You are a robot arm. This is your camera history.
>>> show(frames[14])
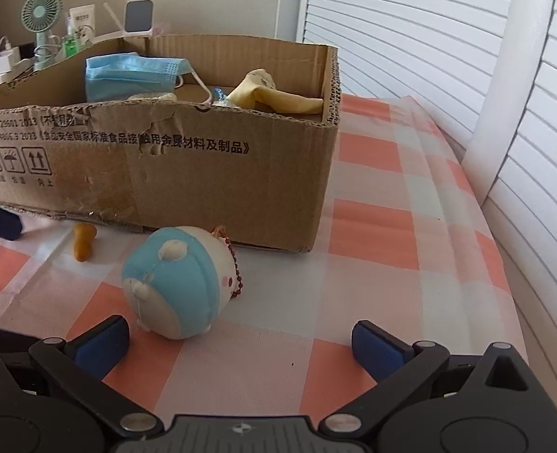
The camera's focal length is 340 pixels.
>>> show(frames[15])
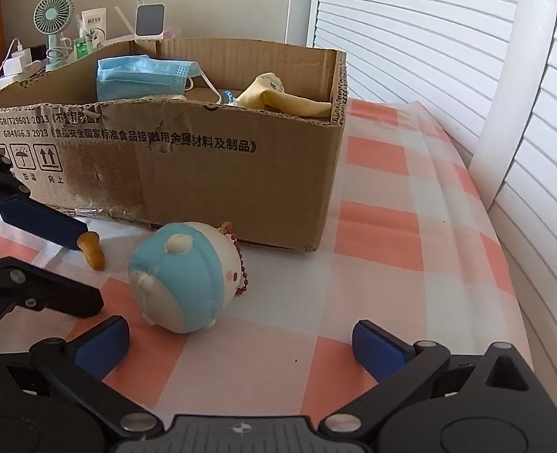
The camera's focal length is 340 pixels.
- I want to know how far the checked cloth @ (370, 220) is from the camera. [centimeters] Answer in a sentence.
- The scene depth at the checked cloth @ (370, 220) is 22.3 cm.
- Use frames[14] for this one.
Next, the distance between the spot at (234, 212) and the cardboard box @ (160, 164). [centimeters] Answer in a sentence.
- In the real scene, the spot at (234, 212) and the cardboard box @ (160, 164) are separated by 4.4 cm, point to point.
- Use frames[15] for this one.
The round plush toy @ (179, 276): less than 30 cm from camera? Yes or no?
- yes
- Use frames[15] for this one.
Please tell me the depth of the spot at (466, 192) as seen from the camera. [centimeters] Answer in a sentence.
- From the lens, the spot at (466, 192) is about 27.1 cm away.
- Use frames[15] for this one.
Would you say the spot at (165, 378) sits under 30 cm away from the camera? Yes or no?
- yes
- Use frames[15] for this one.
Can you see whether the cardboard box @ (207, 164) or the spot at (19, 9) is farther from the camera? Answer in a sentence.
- Of the cardboard box @ (207, 164) and the spot at (19, 9), the more distant from the viewpoint is the spot at (19, 9).
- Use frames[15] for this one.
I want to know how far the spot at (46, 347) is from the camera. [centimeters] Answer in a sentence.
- The camera's distance to the spot at (46, 347) comes out to 7.6 cm.
